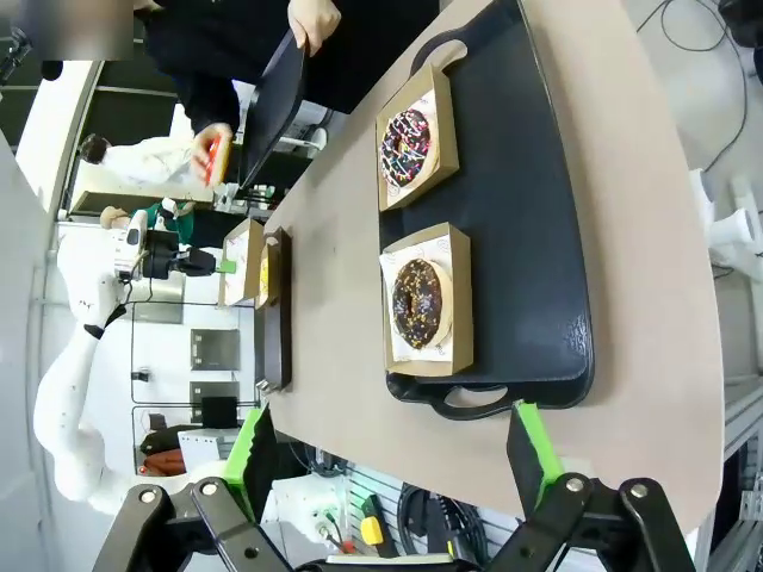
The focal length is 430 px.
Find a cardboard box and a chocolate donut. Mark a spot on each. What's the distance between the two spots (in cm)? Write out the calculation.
Cardboard box: pixel (427, 80), depth ~ 44.6 cm
Chocolate donut: pixel (422, 292), depth ~ 43.8 cm
Gap across the image ~ 24.1 cm
Depth gap = 44.6 - 43.8 = 0.8 cm
Distance = sqrt(gap across the image**2 + depth gap**2) = sqrt(24.1**2 + 0.8**2) = 24.1 cm
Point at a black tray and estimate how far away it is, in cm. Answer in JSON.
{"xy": [509, 199], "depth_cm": 37.7}
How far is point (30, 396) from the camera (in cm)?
305.4
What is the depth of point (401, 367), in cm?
47.1
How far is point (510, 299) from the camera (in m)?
0.373
